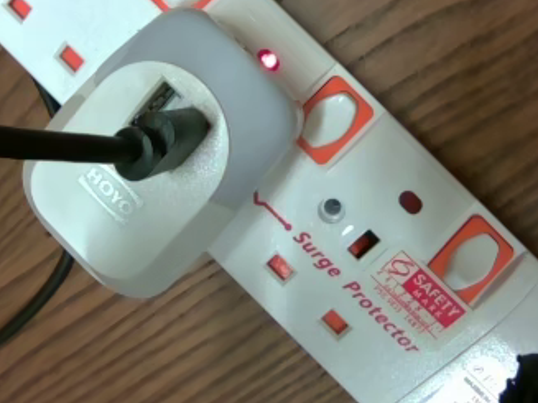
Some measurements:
Looking down the gripper's axis, the fingertips are behind the white adaptor at 361,244 by 54mm.
Only counting the approach direction, the white plug at 137,227 is forward of the fingertip plane by 34mm.
Measured against the claw, the white adaptor at 361,244 lies right.
The lateral shift required before the jaws line up with the white plug at 137,227 is 27mm to the left.
